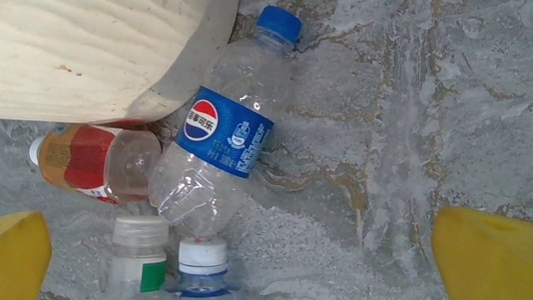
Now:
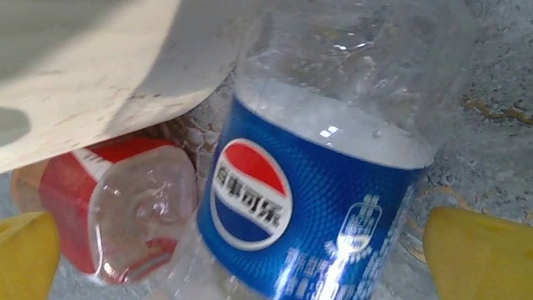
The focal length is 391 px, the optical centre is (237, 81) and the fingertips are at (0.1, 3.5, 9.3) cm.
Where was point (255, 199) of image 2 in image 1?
[203, 121]
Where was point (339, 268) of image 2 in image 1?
[231, 150]
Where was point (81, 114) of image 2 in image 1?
[129, 88]
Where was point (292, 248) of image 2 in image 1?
[215, 139]
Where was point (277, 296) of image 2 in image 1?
[207, 159]
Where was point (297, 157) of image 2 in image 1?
[222, 104]
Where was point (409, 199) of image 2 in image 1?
[262, 132]
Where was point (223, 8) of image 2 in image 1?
[198, 58]
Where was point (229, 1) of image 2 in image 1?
[201, 55]
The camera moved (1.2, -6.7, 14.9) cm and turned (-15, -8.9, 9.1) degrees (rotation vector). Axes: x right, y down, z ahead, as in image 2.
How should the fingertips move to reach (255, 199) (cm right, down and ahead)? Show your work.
Match in image 1: (203, 121)
Lens distortion: small
Without the rotation = (203, 121) rotated by (15, 8.9, -9.1) degrees = (263, 18)
Shift in y = 18 - 199 = -181 px
Pixels from centre = 18 - 81 = -63 px
Depth = (focal length × move down - pixels from centre × move ahead) / shift = (391 × (-6.7) - (-63) × 14.9) / (-181) = (-2619.7 - (-938.7)) / (-181) = -1681 / (-181) = 9.3 cm
Right of the camera = (x - centre x) × depth / focal length = (255 - 237) × 9.3 / 391 = 0.4 cm
Down from the camera = (y - centre y) × depth / focal length = (199 - 81) × 9.3 / 391 = 2.8 cm
Offset = (right, down, depth) - fingertips = (0.4, 2.8, 9.3) - (0.1, 3.5, 9.3) = (0.3, -0.7, 0.0) cm
Between the fingers? yes
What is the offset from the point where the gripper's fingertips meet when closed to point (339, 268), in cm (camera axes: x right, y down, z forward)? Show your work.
Match in image 1: (231, 150)
Lens distortion: small
Without the rotation = (231, 150) rotated by (15, 8.9, -9.1) degrees = (295, 42)
Shift in y = 42 - 268 = -226 px
Pixels from centre = 42 - 81 = -39 px
Depth = (focal length × move down - pixels from centre × move ahead) / shift = (391 × (-6.7) - (-39) × 14.9) / (-226) = (-2619.7 - (-581.1)) / (-226) = -2038.6 / (-226) = 9.0 cm
Right of the camera = (x - centre x) × depth / focal length = (339 - 237) × 9.0 / 391 = 2.3 cm
Down from the camera = (y - centre y) × depth / focal length = (268 - 81) × 9.0 / 391 = 4.3 cm
Offset = (right, down, depth) - fingertips = (2.3, 4.3, 9.0) - (0.1, 3.5, 9.3) = (2.2, 0.8, -0.3) cm
Between the fingers? maybe
